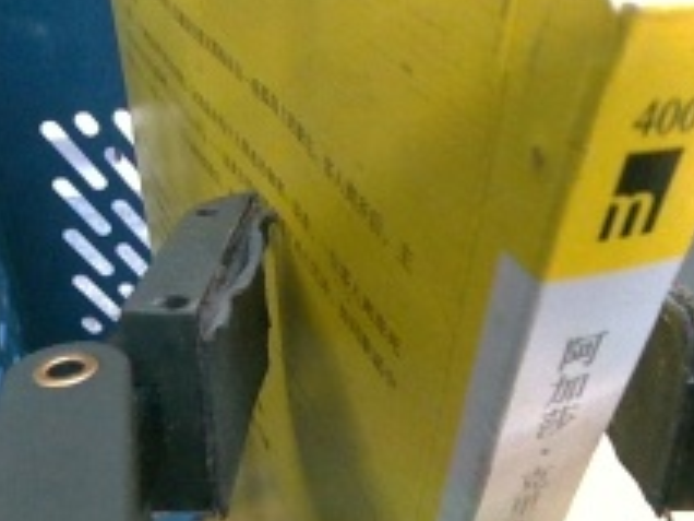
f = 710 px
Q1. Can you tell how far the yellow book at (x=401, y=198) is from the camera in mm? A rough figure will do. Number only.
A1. 69

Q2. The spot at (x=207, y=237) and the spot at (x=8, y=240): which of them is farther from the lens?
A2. spot at (x=8, y=240)

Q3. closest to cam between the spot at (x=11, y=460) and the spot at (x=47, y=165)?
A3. spot at (x=11, y=460)

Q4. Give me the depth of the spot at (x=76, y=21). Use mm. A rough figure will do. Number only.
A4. 196

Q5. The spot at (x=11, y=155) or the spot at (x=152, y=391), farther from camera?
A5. spot at (x=11, y=155)

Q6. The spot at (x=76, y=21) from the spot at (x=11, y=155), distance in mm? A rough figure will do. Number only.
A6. 46

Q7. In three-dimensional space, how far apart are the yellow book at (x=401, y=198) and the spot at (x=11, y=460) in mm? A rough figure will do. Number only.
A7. 42

